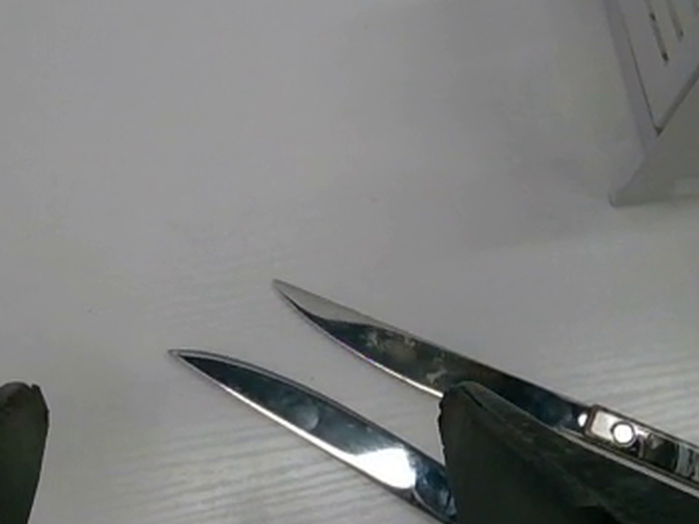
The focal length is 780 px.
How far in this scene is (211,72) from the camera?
327 millimetres

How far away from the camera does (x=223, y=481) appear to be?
267 mm

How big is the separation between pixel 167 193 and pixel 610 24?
7.38 inches

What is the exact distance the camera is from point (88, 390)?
28.1cm

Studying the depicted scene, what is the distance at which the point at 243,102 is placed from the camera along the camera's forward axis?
0.32 meters

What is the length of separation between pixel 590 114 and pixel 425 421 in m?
0.14

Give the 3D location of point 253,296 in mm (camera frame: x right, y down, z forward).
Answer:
(-37, 13, 291)

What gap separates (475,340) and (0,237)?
0.19 metres

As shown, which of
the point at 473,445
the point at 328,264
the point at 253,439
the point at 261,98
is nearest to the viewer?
the point at 473,445

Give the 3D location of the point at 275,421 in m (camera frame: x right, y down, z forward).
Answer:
(-0.027, 0.057, 0.274)

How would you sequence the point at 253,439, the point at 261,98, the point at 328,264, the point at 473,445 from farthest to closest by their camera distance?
1. the point at 261,98
2. the point at 328,264
3. the point at 253,439
4. the point at 473,445

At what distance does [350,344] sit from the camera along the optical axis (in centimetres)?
28.2

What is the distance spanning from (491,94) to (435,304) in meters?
0.09

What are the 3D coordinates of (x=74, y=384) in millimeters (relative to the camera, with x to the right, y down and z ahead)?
(-104, 46, 282)

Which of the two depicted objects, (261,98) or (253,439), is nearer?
(253,439)

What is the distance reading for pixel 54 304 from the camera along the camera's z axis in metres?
0.29

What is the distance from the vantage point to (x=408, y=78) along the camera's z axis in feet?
1.05

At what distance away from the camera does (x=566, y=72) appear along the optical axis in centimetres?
31.8

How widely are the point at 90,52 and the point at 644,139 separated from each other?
227mm

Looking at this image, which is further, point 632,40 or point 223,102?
point 223,102

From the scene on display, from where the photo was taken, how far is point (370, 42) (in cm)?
32.8

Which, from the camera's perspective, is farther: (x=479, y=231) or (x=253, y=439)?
(x=479, y=231)

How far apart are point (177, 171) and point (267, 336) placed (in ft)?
0.26
